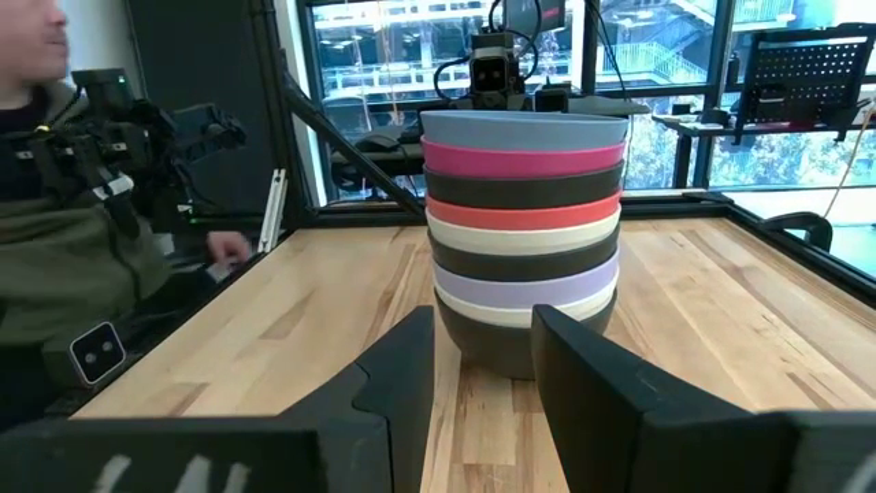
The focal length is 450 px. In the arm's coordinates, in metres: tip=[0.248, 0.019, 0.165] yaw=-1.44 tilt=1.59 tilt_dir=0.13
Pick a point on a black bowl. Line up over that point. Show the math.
Black bowl: pixel (494, 347)
Spot straight below the gripper: below the picture
Gap right in the picture ≈ 0.020 m
Gap up in the picture ≈ 0.190 m
Picture right, in the arm's axes = (cos(yaw), sin(yaw)) = (cos(-1.44), sin(-1.44)) = (0.130, -0.991)
Picture up, in the arm's axes = (-sin(yaw), cos(yaw)) = (0.991, 0.130)
Move = gap right × picture right + gap up × picture up = 0.020 × (0.130, -0.991) + 0.190 × (0.991, 0.130) = (0.191, 0.005) m
New position = tip + move = (0.248, 0.019) + (0.191, 0.005) = (0.439, 0.024) m
Length of the move = √(0.191² + 0.005²) = 0.191 m
Lined up before moving (within 0.02 m)? 0.191 ≥ 0.02, so no
